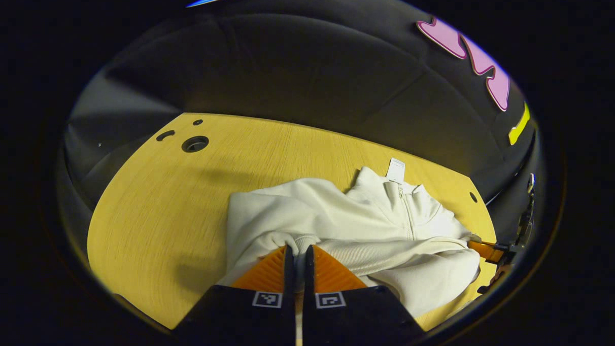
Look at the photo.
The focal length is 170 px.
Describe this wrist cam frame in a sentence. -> A fisheye view of a light wood-look tabletop with a crumpled cream garment on it, orange-and-black gripper fingers at the bottom and a dark backdrop behind.
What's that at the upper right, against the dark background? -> It's a pink, wavy-edged shape with a pale outline.
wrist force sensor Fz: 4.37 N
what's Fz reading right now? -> 4.37 N
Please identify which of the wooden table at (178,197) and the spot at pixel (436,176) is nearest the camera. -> The wooden table at (178,197)
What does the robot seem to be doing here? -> It looks like it's handling a piece of clothing, maybe to fold or straighten it.
